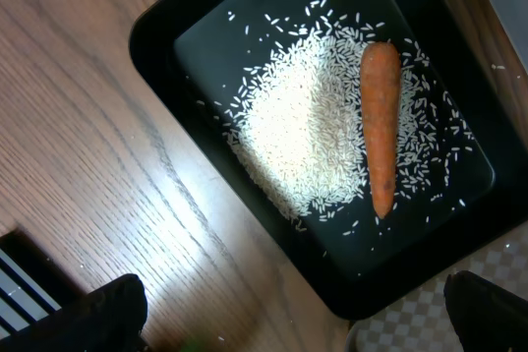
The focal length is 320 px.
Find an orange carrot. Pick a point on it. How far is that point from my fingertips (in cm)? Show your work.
Where the fingertips would meet: at (290, 290), depth ≈ 9.5 cm
Orange carrot: at (380, 118), depth ≈ 22.8 cm
Ahead = object depth − fingertip depth = 22.8 − 9.5 = 13.3 cm
Right of the fingertips ≈ 6.3 cm
Down from the fingertips ≈ -7.6 cm
Distance = √(ahead² + right² + down²) = √(13.3² + 6.3² + (-7.6)²) = 16.6 cm
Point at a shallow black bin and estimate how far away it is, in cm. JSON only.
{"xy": [163, 59], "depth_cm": 23.5}
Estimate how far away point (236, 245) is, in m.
0.28
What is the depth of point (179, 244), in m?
0.28
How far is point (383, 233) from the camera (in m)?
0.28
